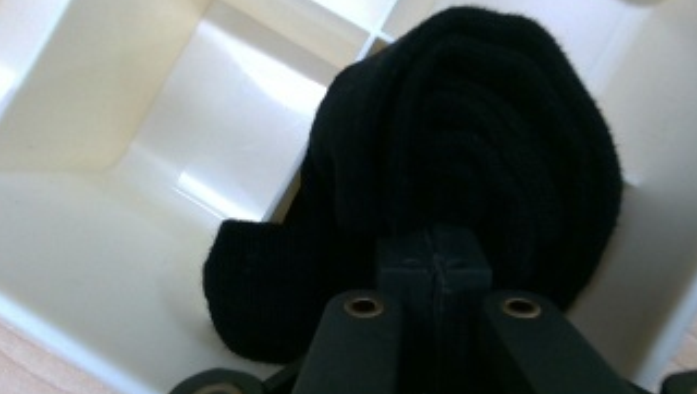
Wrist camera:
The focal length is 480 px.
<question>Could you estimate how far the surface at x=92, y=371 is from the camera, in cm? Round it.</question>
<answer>7</answer>
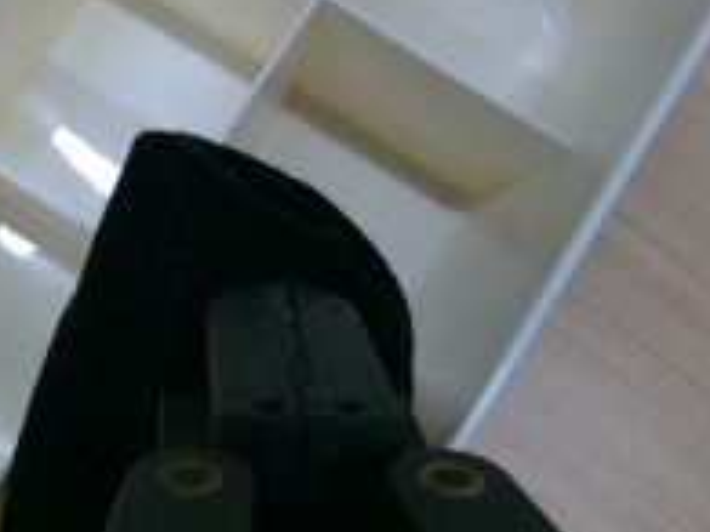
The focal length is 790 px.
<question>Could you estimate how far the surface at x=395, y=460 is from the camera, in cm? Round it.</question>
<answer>8</answer>
